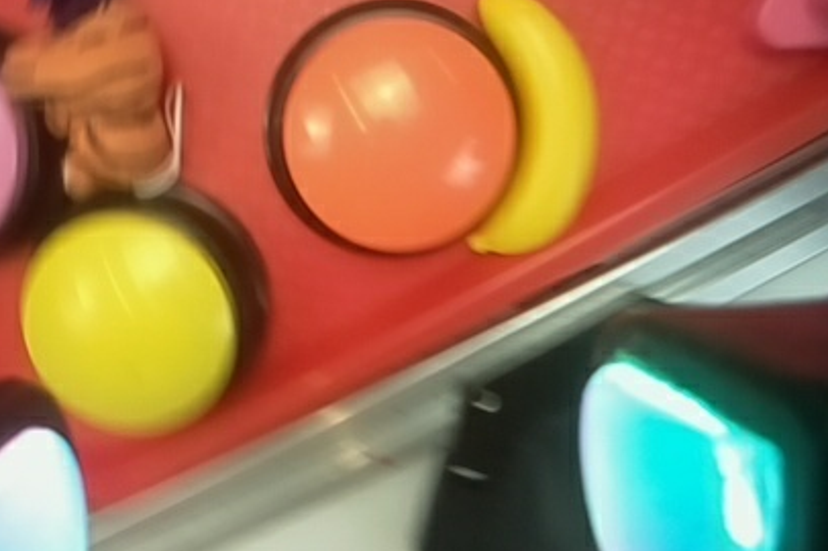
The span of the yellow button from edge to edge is 6.9 centimetres.
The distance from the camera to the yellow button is 21.0 centimetres.
